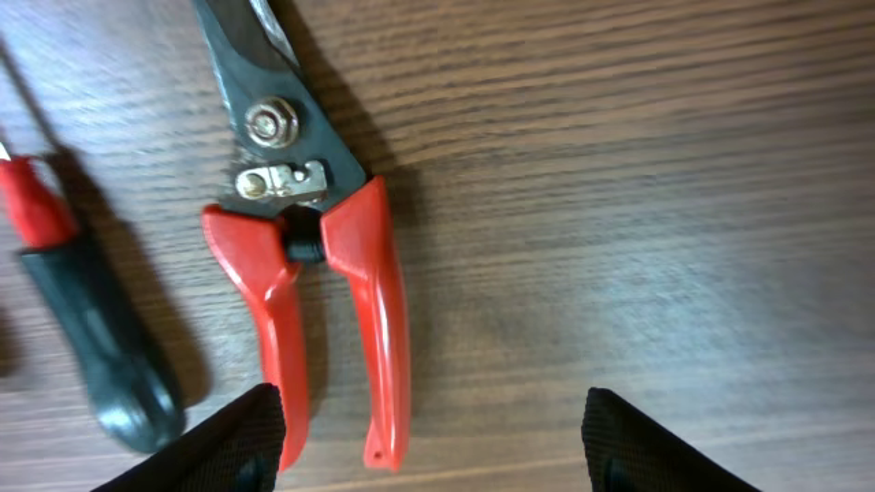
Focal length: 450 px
### Fingertips to the screwdriver near 131,384, what's the distance?
~3.9 inches

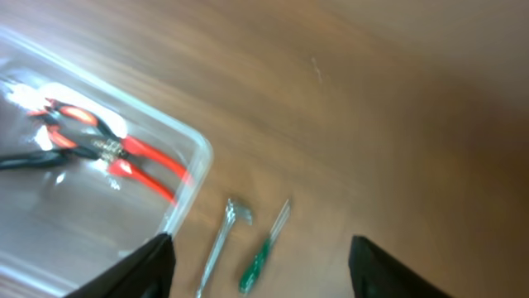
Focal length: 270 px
### Fingertips to the container near 81,214, what's the distance?
~12.8 inches

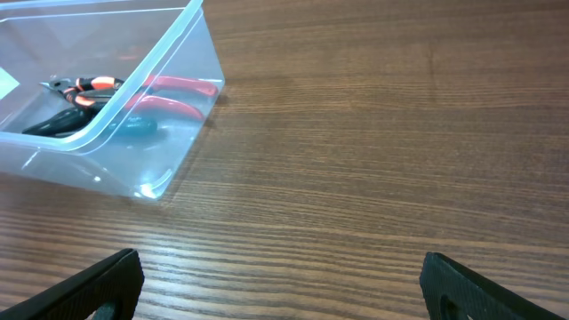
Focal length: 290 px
### Fingertips to the container near 133,40, what's the distance?
~13.6 inches

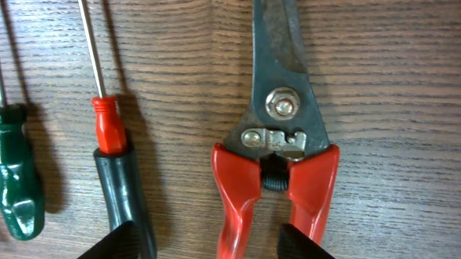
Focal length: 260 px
### Fingertips to the screwdriver near 4,116, what's the distance?
~4.0 inches

